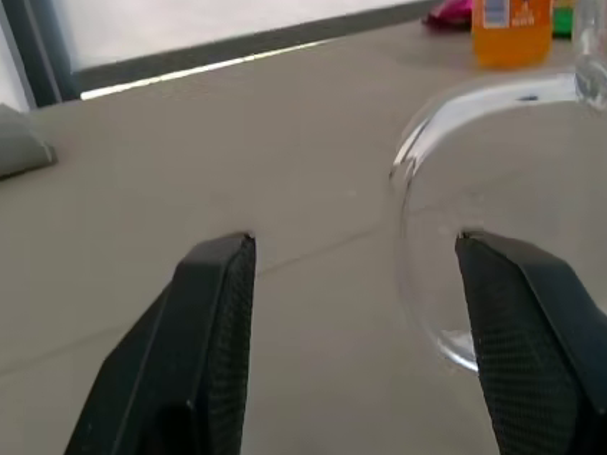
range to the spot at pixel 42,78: 25.6 inches
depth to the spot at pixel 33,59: 25.3 inches
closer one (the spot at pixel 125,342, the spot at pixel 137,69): The spot at pixel 125,342
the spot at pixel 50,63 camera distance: 25.4 inches
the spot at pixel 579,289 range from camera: 2.8 inches
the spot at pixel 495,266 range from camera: 3.3 inches
